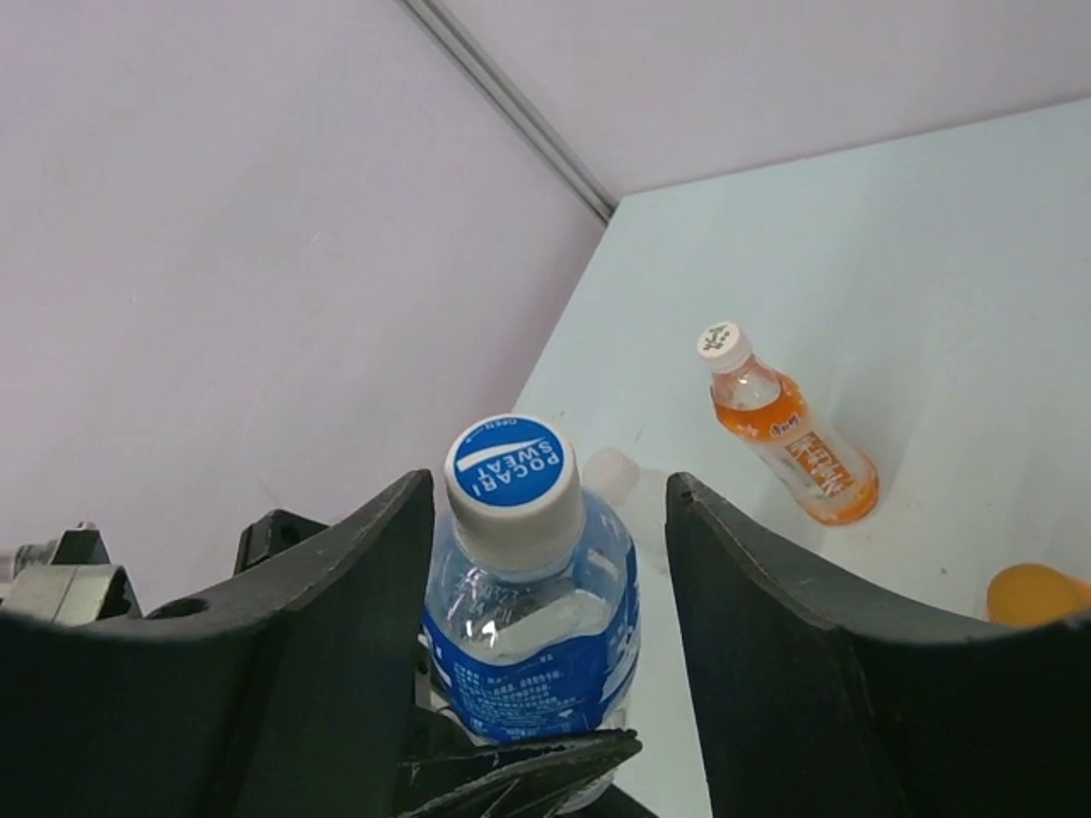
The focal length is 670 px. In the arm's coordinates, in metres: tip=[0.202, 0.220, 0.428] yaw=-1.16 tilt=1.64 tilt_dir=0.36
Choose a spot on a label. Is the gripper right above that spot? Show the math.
Label: at (508, 460)
Spot straight below the gripper: (547, 488)
Gap right in the image: about -0.003 m
Gap up in the image: about 0.003 m
Image right, in the arm's axes = (cos(yaw), sin(yaw)) = (cos(-1.16), sin(-1.16)) = (0.399, -0.917)
Image up, in the arm's axes = (-sin(yaw), cos(yaw)) = (0.917, 0.399)
Move = gap right * image right + gap up * image up = -0.003 * (0.399, -0.917) + 0.003 * (0.917, 0.399) = (0.002, 0.004) m
Target = tip + move = (0.202, 0.220) + (0.002, 0.004) = (0.204, 0.224) m
Length of the move = sqrt(0.002^2 + 0.004^2) = 0.004 m
Lined up (within 0.02 m)? 0.004 < 0.02, so yes
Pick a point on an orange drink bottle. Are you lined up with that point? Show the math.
Orange drink bottle: at (831, 478)
Spot straight below the gripper: (547, 488)
Gap right in the image: about -0.018 m, after correcting for the viewing angle (in raw pixels, the point is right of the landing spot)
Gap up in the image: about 0.205 m
Image right, in the arm's axes = (cos(yaw), sin(yaw)) = (cos(-1.16), sin(-1.16)) = (0.399, -0.917)
Image up, in the arm's axes = (-sin(yaw), cos(yaw)) = (0.917, 0.399)
Move = gap right * image right + gap up * image up = -0.018 * (0.399, -0.917) + 0.205 * (0.917, 0.399) = (0.181, 0.098) m
Target = tip + move = (0.202, 0.220) + (0.181, 0.098) = (0.383, 0.318) m
Length of the move = sqrt(0.181^2 + 0.098^2) = 0.206 m
Lined up (within 0.02 m)? 0.206 >= 0.02, so no
